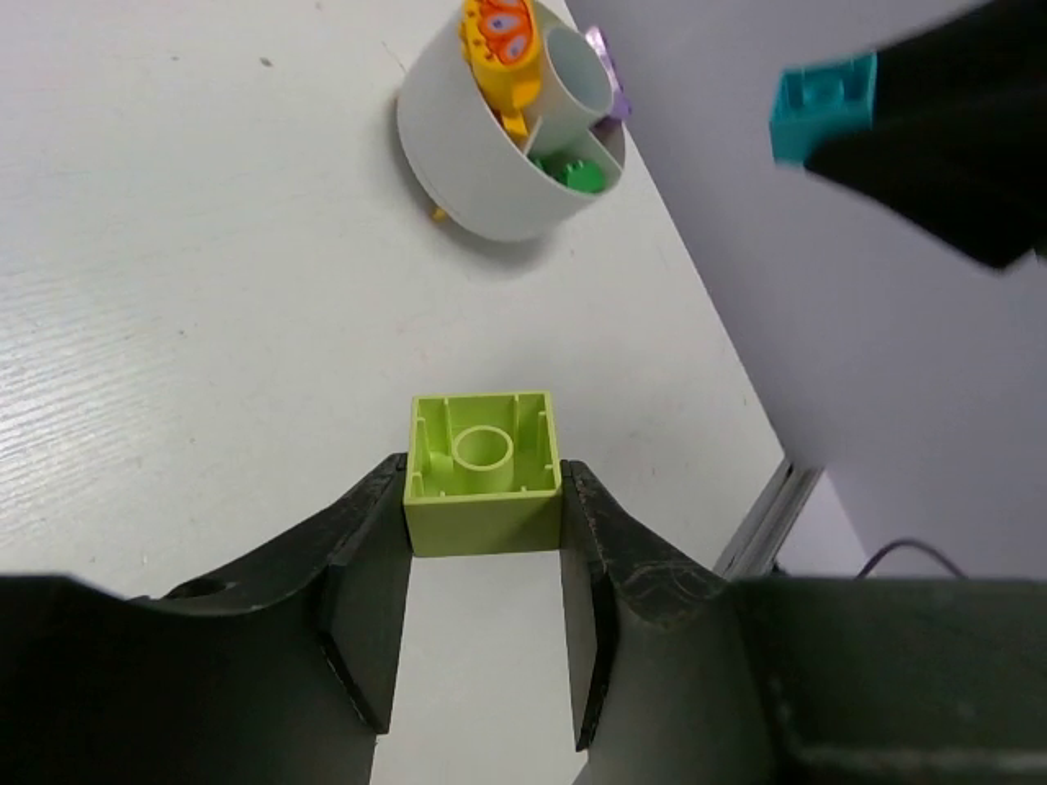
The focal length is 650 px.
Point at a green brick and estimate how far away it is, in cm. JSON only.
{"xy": [481, 494], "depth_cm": 12.9}
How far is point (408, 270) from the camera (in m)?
0.42
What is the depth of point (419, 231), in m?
0.43
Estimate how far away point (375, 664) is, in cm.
10.5
